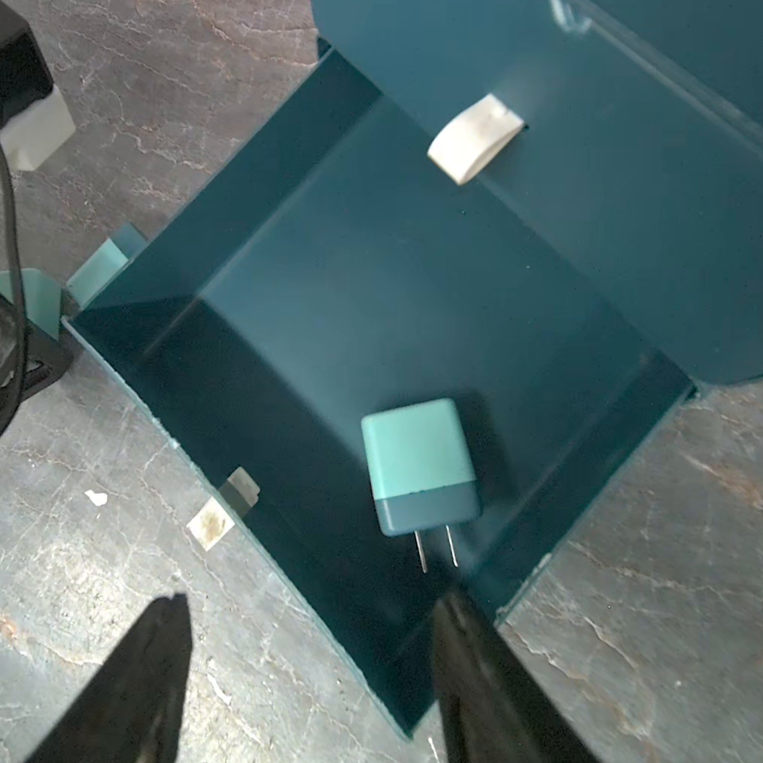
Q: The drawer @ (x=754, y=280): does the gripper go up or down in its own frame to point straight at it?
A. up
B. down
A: A
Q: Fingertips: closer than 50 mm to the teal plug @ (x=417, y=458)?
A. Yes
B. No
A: B
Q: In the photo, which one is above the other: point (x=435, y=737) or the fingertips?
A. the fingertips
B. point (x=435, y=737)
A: A
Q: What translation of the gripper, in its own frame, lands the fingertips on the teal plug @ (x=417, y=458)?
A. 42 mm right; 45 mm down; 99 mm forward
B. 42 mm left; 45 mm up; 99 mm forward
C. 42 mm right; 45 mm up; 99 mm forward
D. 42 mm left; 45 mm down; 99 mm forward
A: A
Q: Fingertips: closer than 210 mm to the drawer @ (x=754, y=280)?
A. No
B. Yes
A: B
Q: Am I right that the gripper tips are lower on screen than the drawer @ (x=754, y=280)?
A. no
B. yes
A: B
